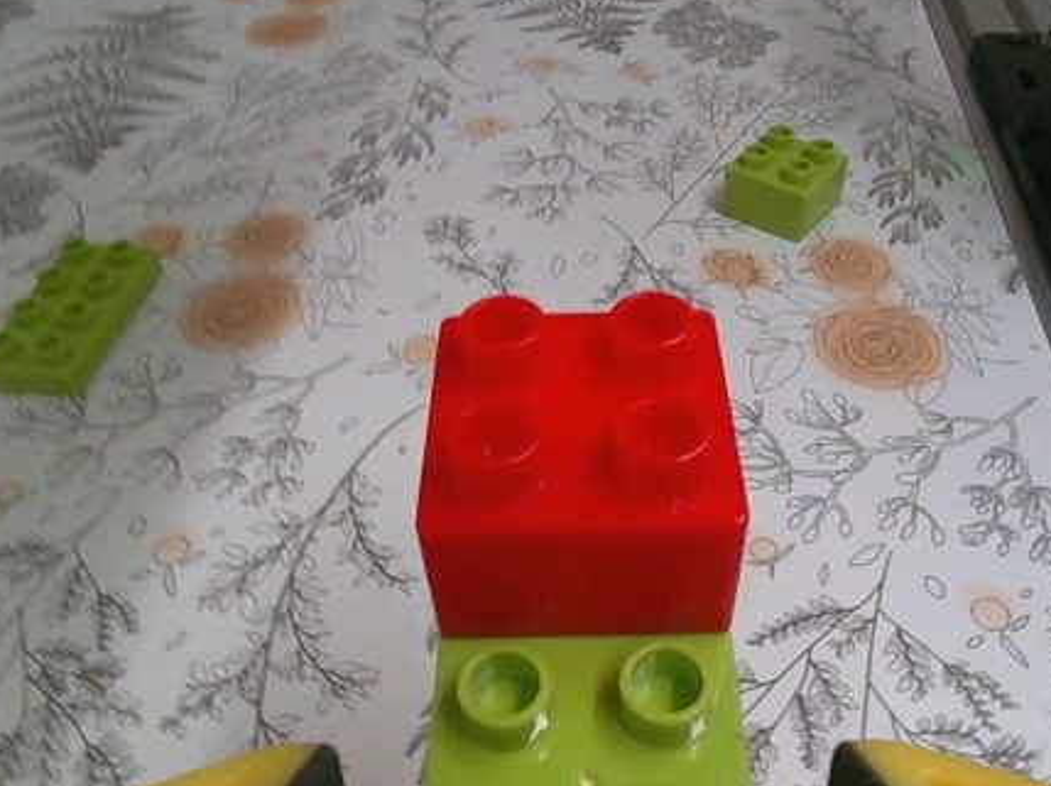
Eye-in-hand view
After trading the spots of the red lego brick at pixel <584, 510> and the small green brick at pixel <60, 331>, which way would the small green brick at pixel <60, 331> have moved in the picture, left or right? Right
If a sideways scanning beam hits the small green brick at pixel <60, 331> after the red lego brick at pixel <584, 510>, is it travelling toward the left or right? Left
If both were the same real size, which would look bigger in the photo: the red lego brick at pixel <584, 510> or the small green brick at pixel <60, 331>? The red lego brick
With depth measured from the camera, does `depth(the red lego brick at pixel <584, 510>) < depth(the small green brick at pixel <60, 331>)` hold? Yes
